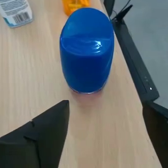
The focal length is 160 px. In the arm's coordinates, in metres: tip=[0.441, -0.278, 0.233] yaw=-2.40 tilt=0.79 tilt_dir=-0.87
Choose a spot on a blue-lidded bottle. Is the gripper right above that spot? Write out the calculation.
Blue-lidded bottle: at (86, 49)
Going straight down, the gripper lands at: (99, 126)
Gap right in the picture ≈ -0.016 m
Gap up in the picture ≈ 0.036 m
Picture right, in the arm's axes = (cos(yaw), sin(yaw)) = (cos(-2.40), sin(-2.40)) = (-0.737, -0.675)
Picture up, in the arm's axes = (-sin(yaw), cos(yaw)) = (0.675, -0.737)
Move = gap right × picture right + gap up × picture up = -0.016 × (-0.737, -0.675) + 0.036 × (0.675, -0.737) = (0.036, -0.016) m
Target = tip + move = (0.441, -0.278) + (0.036, -0.016) = (0.477, -0.294) m
Distance to move = √(0.036² + (-0.016)²) = 0.039 m
Lined up (within 0.02 m)? 0.039 ≥ 0.02, so no
